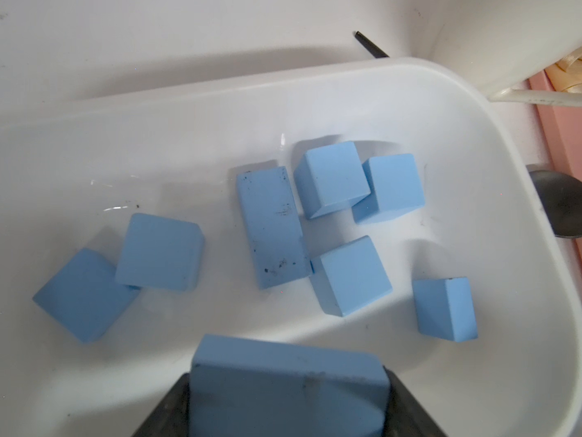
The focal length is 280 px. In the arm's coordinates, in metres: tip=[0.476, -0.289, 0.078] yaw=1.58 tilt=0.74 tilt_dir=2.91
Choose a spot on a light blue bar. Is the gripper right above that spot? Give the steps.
Light blue bar: pixel (286, 412)
Spot straight below the gripper: (284, 383)
Gap right in the image ~ -0.002 m
Gap up in the image ~ -0.005 m
Image right, in the arm's axes = (cos(yaw), sin(yaw)) = (cos(1.58), sin(1.58)) = (-0.009, 1.000)
Image up, in the arm's axes = (-sin(yaw), cos(yaw)) = (-1.000, -0.009)
Move = gap right * image right + gap up * image up = -0.002 * (-0.009, 1.000) + (-0.005) * (-1.000, -0.009) = (0.005, -0.002) m
New position = tip + move = (0.476, -0.289) + (0.005, -0.002) = (0.481, -0.291) m
Distance to move = sqrt(0.005**2 + (-0.002)**2) = 0.005 m
Lined up (within 0.02 m)? 0.005 < 0.02, so yes
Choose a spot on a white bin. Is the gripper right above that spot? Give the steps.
White bin: pixel (531, 285)
Spot straight below the gripper: (284, 383)
Gap right in the image ~ 0.120 m
Gap up in the image ~ 0.032 m
Image right, in the arm's axes = (cos(yaw), sin(yaw)) = (cos(1.58), sin(1.58)) = (-0.009, 1.000)
Image up, in the arm's axes = (-sin(yaw), cos(yaw)) = (-1.000, -0.009)
Move = gap right * image right + gap up * image up = 0.120 * (-0.009, 1.000) + 0.032 * (-1.000, -0.009) = (-0.033, 0.120) m
New position = tip + move = (0.476, -0.289) + (-0.033, 0.120) = (0.443, -0.169) m
Distance to move = sqrt((-0.033)**2 + 0.120**2) = 0.124 m
Lined up (within 0.02 m)? 0.124 >= 0.02, so no
